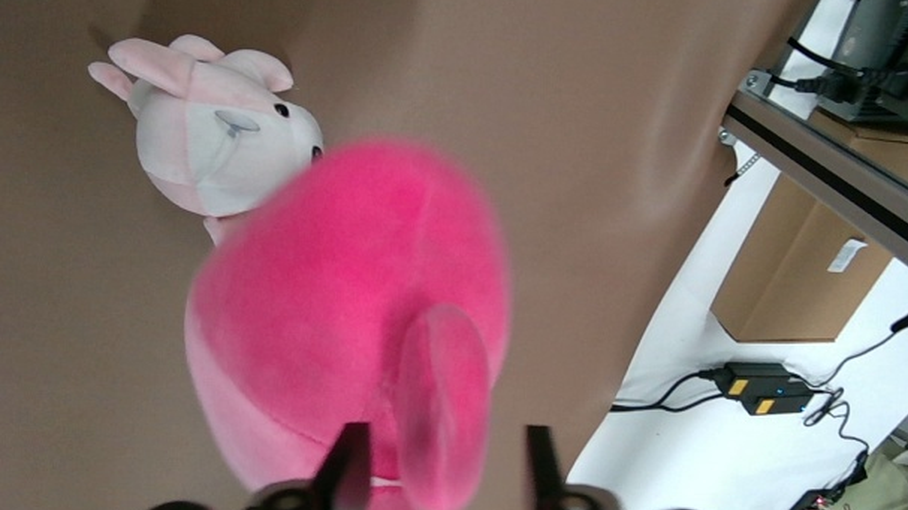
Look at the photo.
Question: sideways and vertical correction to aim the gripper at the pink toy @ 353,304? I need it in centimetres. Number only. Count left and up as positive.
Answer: [3.2, 4.6]

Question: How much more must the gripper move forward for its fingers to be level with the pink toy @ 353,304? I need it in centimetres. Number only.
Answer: 2.8

